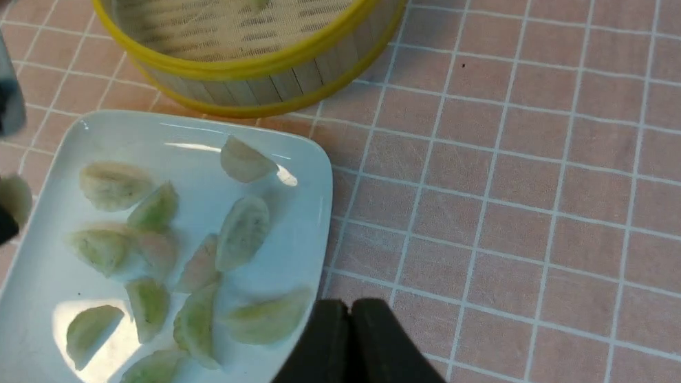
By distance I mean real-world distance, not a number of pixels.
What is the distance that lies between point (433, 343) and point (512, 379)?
0.055m

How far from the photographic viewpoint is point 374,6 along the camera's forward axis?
466 mm

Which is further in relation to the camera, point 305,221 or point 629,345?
point 305,221

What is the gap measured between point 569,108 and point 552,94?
0.017 metres

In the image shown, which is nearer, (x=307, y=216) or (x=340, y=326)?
(x=340, y=326)

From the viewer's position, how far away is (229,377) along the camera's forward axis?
0.434m

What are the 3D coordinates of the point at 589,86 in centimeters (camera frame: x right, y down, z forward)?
(18.8, -8.0, 47.6)

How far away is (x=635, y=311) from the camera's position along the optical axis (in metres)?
0.414

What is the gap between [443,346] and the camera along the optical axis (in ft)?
1.396

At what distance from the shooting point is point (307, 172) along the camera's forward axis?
18.53 inches

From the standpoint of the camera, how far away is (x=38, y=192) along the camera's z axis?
1.712 feet

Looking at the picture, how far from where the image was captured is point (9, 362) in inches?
18.03

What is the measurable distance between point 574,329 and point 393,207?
147 millimetres

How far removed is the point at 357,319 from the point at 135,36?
47.7 cm

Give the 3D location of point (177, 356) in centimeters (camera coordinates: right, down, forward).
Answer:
(-11.3, 11.4, 43.2)

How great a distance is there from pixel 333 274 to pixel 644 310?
0.208m

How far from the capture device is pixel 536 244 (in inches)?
17.29

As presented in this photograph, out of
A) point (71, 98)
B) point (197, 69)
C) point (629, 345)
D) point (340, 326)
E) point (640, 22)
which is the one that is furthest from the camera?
point (71, 98)

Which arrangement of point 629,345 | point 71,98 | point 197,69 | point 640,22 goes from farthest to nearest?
point 71,98
point 640,22
point 197,69
point 629,345

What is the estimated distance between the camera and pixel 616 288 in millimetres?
421

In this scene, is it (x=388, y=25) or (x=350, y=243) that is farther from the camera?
(x=388, y=25)

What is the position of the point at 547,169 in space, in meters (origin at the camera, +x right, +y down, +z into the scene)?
(0.150, -0.016, 0.458)

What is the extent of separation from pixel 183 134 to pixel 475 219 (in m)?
0.240
